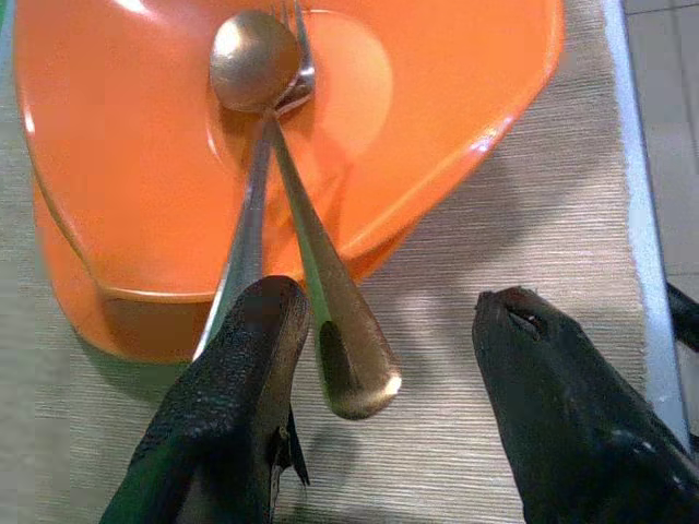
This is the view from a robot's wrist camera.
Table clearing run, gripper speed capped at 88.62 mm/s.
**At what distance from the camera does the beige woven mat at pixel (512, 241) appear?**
Roughly 0.180m

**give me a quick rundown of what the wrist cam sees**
Orange dishware sits at the upper left with a spoon and a fork crossed on it, their handles hanging over the edge. Two dark gripper fingers reach in from the bottom, one of them close to the handles. A beige ribbed mat lies underneath, with some tiled floor visible on the right.

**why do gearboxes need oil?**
Oil cuts friction and wear between the gear teeth and helps carry heat away.

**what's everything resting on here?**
It's all on a beige mat with a ribbed, woven-looking texture.

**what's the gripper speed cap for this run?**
88.62 mm/s

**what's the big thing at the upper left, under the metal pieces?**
orange dishware

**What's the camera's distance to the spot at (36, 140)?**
Roughly 0.164m

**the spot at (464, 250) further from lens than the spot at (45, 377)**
No

